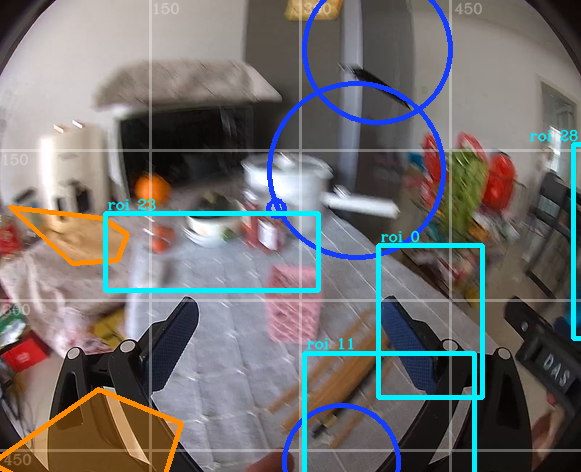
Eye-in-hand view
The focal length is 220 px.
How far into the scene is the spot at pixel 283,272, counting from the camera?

Maybe 13.4 inches.

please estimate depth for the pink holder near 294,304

Looks like 11.1 inches.

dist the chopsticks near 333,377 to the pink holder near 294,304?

approx 4.8 inches

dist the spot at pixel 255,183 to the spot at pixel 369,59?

Somewhere around 23.4 inches.

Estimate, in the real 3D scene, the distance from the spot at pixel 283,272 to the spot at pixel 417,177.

That's roughly 100.7 inches.

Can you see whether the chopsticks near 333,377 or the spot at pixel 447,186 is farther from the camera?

Probably the spot at pixel 447,186.

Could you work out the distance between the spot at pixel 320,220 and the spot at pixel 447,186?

The distance is about 14.4 inches.

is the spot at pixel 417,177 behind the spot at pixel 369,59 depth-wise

Yep

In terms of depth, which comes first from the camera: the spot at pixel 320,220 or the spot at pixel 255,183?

It's the spot at pixel 255,183.

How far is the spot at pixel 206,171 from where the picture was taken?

Somewhere near 25.9 inches.

